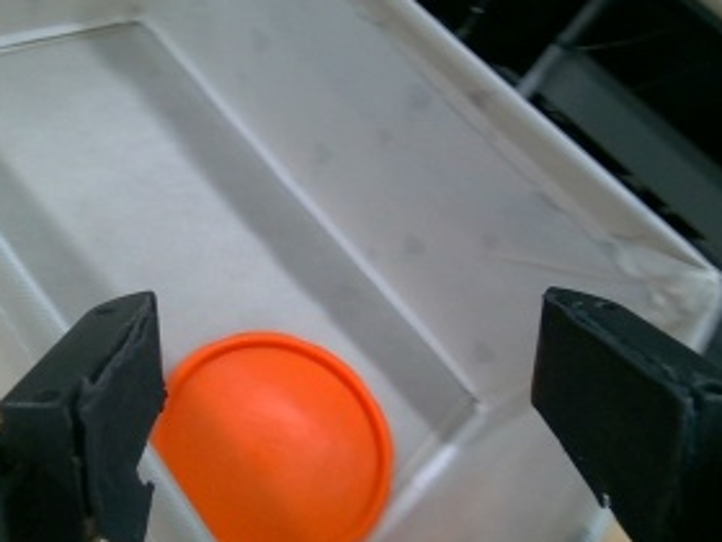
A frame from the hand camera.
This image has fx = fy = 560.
Measured from the camera, the spot at column 96, row 267 is 14.2 inches away.
Seen from the camera, of the spot at column 555, row 19 and the spot at column 19, row 32 the further one is the spot at column 555, row 19.
Between the spot at column 550, row 101 and the spot at column 215, row 465, the object deeper in the scene is the spot at column 550, row 101.
Comparing the spot at column 501, row 73 with the spot at column 346, row 60, the object at greater depth is the spot at column 501, row 73.
A string stretched from the spot at column 96, row 267 to the spot at column 19, row 32 would measure 8.7 inches.
